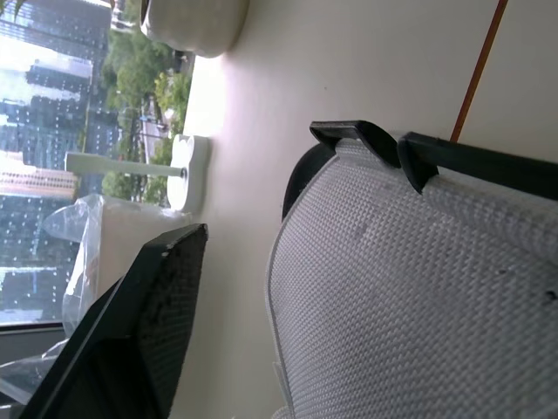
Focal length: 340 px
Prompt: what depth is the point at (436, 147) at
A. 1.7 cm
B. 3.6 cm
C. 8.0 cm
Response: C

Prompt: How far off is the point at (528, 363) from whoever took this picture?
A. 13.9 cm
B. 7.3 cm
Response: B

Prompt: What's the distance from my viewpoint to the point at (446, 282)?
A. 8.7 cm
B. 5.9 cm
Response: A

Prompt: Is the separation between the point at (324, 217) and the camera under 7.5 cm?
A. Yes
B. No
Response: B

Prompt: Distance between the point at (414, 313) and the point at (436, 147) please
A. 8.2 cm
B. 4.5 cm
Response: B

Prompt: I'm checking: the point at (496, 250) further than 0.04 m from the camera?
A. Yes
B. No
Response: A

